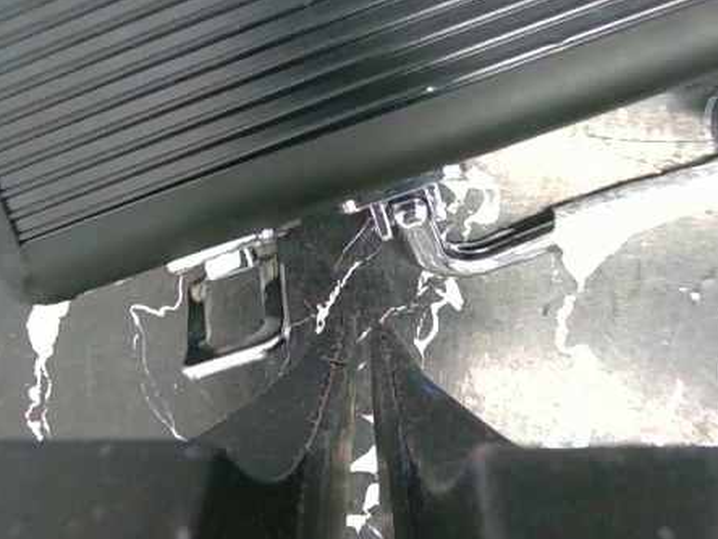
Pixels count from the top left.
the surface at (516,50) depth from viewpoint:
12.6 cm
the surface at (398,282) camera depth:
20.2 cm
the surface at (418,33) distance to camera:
12.7 cm
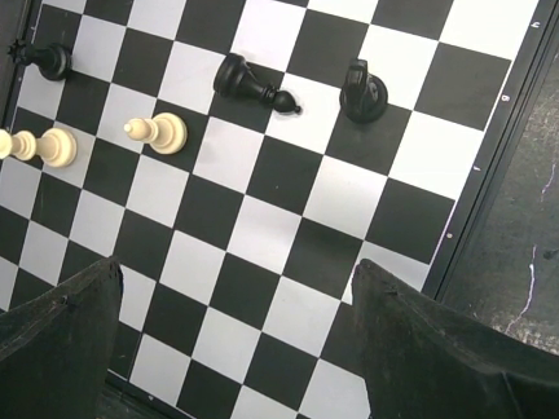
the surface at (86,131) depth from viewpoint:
31.9 cm
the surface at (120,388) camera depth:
32.6 cm
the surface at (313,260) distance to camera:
28.2 cm
